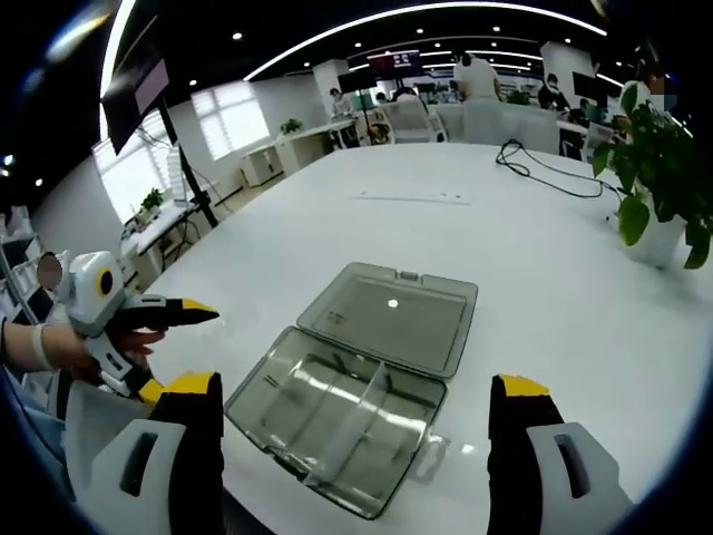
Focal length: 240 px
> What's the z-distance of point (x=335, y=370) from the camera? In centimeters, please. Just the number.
22.8
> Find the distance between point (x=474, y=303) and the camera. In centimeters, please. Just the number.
21.0
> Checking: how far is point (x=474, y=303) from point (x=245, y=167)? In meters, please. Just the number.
5.095
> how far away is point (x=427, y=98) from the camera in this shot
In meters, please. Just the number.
4.291
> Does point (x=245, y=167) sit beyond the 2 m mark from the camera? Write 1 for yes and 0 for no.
1
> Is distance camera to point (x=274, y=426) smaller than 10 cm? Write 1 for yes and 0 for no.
0
